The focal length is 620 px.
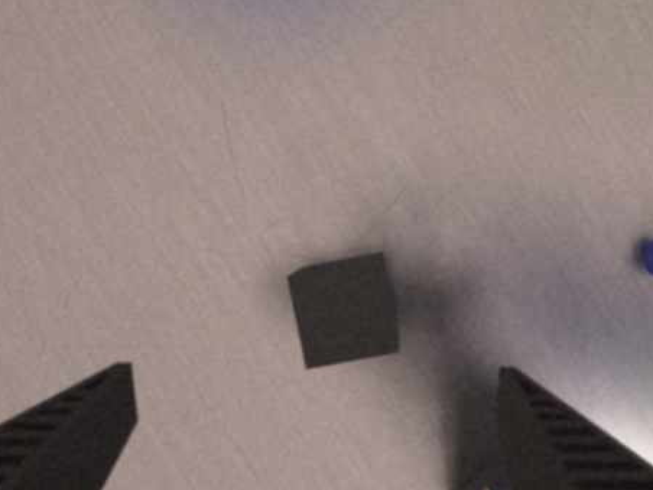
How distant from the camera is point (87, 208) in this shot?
231 mm

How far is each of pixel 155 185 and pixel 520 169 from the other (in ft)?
0.425

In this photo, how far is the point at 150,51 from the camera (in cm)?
22.5

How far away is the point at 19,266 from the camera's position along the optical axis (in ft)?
0.772

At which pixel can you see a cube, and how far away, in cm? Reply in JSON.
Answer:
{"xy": [344, 311], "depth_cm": 19.3}

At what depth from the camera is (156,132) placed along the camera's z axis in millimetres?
226

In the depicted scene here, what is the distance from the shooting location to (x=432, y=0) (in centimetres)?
21.2

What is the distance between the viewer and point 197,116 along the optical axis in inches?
8.83

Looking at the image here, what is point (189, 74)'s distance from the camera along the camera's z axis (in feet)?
0.733

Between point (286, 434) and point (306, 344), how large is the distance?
51mm

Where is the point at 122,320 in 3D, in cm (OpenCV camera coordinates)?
(-7.4, 2.7, 23.2)

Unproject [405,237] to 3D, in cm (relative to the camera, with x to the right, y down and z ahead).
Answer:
(2.8, -0.3, 21.9)

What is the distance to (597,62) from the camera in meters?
0.207

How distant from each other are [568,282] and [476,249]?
34 millimetres
